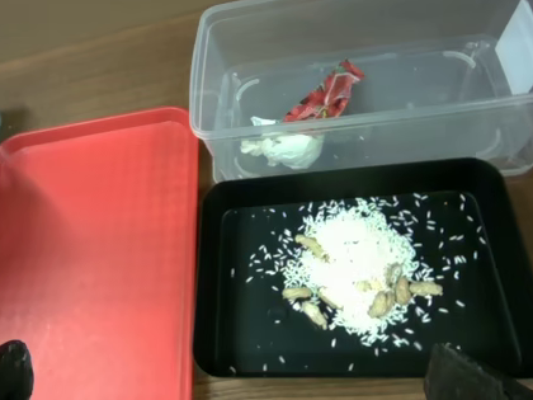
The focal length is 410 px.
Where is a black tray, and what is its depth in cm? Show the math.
Position in the image: (501, 330)
Endpoints: (198, 267), (529, 267)
Span in pixels = 529 - 198 = 331 px
Real span ≈ 27.2 cm
Distance = focal length * real span / span in pixels = 410 * 27.2 / 331 = 33.7 cm
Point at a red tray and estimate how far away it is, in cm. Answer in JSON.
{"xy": [72, 269], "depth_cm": 44.9}
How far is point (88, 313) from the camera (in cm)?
42.0
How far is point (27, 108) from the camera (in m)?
0.61
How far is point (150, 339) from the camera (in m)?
0.39
